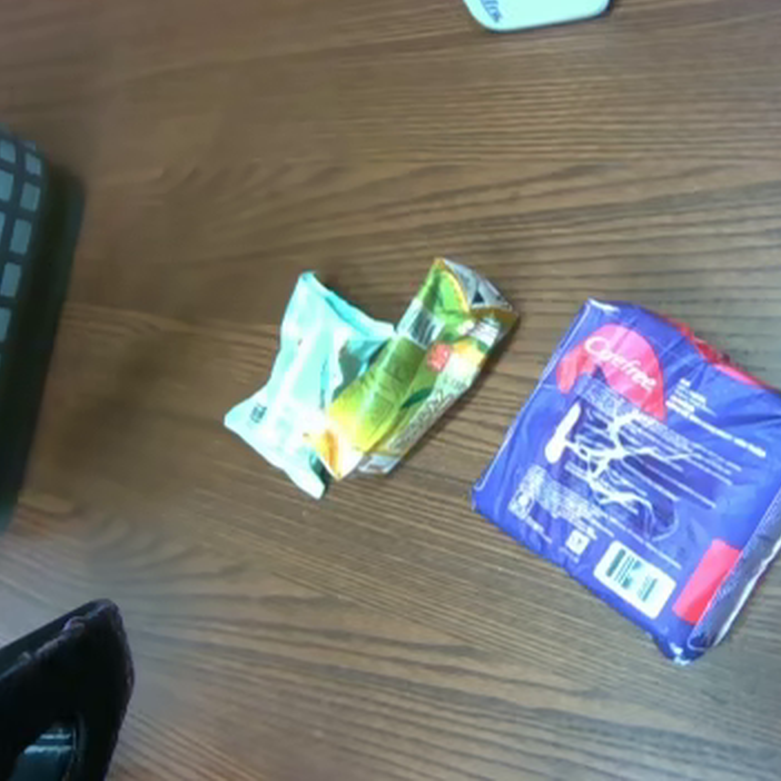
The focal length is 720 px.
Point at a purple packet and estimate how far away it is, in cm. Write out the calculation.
Pixel: (650, 481)
Endpoints: (530, 396), (774, 555)
Size in the image = √((774 − 530)² + (555 − 396)²) = 291 px
Physical size ≈ 12.9 cm
Distance from the camera = focal length × physical size / size in the image = 720 × 12.9 / 291 = 31.9 cm
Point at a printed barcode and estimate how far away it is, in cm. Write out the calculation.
Pixel: (626, 572)
Endpoints: (603, 558), (663, 600)
Size in the image = √((663 − 603)² + (600 − 558)²) = 73 px
Physical size ≈ 3.1 cm
Distance from the camera = focal length × physical size / size in the image = 720 × 3.1 / 73 = 30.6 cm
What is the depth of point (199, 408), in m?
0.531
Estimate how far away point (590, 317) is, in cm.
33.9
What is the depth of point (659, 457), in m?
0.318
